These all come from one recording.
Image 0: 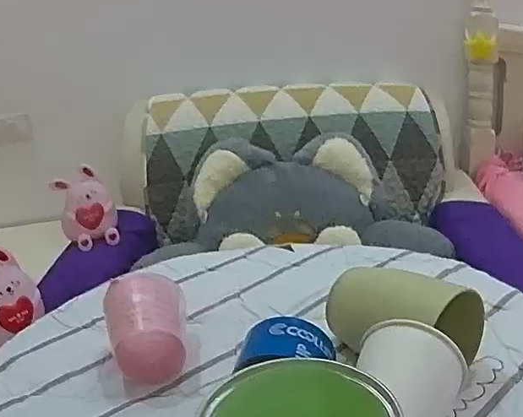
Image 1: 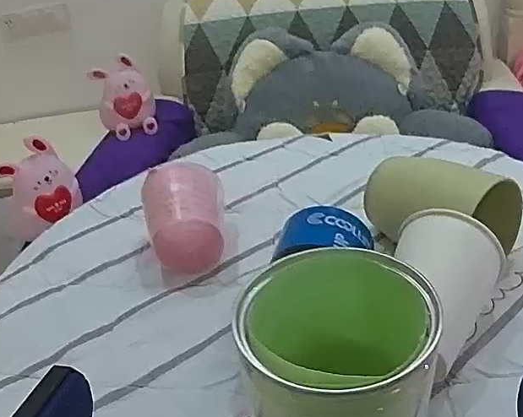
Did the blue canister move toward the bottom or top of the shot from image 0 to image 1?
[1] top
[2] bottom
1
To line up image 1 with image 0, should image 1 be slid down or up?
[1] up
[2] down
2
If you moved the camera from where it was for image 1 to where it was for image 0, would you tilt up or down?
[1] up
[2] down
1
